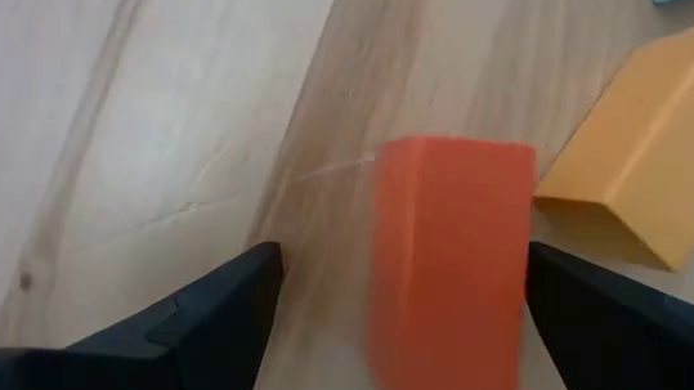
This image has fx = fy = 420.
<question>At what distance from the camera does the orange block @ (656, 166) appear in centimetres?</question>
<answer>9.3 centimetres.</answer>
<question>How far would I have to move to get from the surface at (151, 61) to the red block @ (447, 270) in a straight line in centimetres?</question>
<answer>8.3 centimetres.</answer>
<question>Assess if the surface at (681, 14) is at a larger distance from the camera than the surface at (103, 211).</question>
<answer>Yes.</answer>
